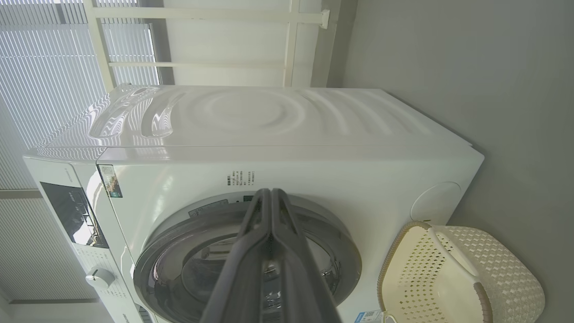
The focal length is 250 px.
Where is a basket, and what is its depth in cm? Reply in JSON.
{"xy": [461, 293], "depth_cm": 56.4}
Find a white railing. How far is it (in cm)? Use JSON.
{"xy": [290, 17], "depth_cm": 124.4}
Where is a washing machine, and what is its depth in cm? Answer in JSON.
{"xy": [151, 169], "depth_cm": 43.7}
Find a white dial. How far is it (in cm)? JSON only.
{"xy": [99, 277], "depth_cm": 59.9}
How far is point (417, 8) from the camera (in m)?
0.699
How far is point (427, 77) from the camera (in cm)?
66.6
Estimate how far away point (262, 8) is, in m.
1.299
